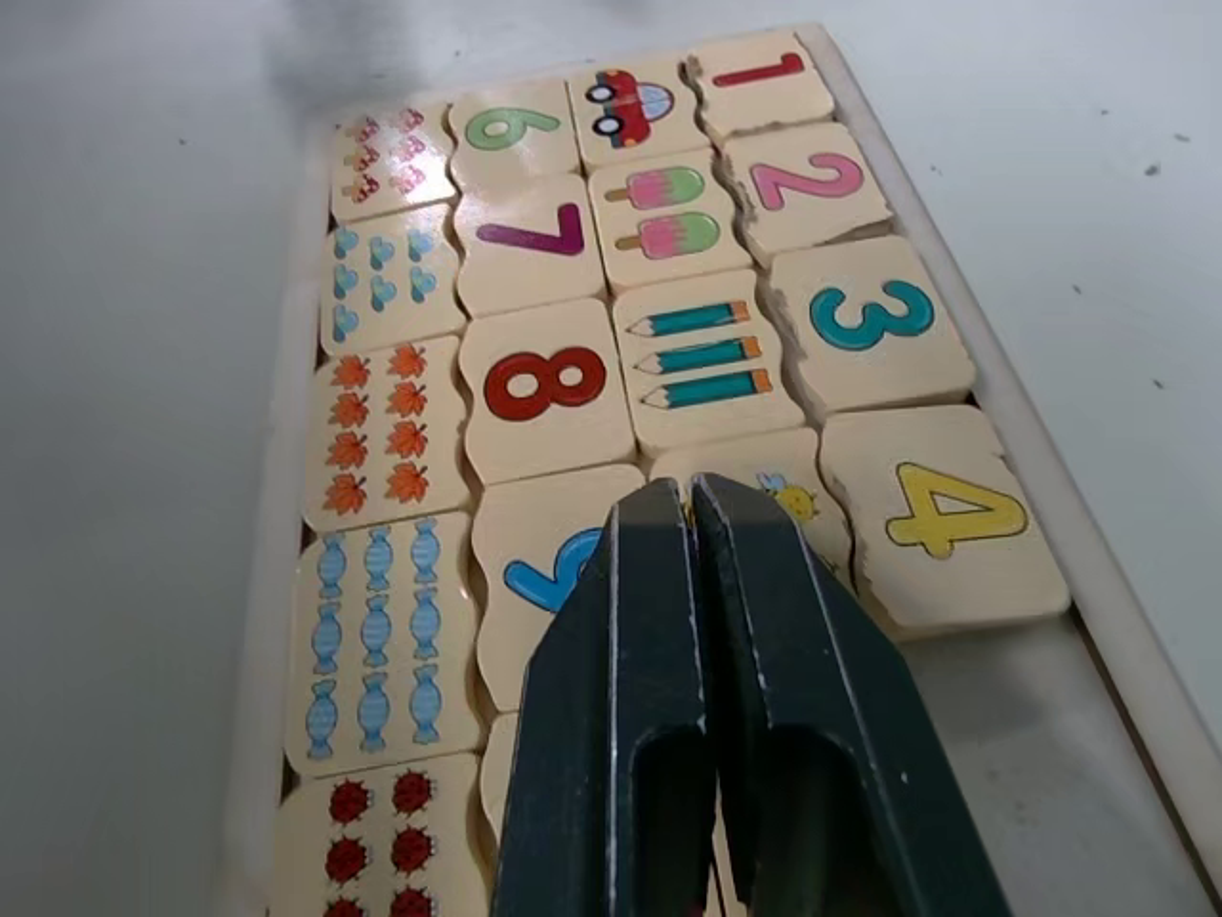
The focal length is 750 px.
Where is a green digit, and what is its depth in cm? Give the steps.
Pixel: (493, 128)
Endpoints: (466, 128), (556, 128)
Span in pixels = 556 − 466 = 90 px
Actual span ≈ 2.1 cm
Depth = focal length × actual span / span in pixels = 750 × 2.1 / 90 = 17.5 cm
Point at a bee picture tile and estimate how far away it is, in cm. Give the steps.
Pixel: (384, 610)
Endpoints: (368, 529), (387, 764)
Span in pixels = √((387 − 368)² + (764 − 529)²) = 236 px
Actual span ≈ 3.6 cm
Depth = focal length × actual span / span in pixels = 750 × 3.6 / 236 = 11.4 cm
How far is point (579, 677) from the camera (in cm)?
6.4
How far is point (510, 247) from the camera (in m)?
0.15
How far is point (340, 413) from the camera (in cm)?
13.3
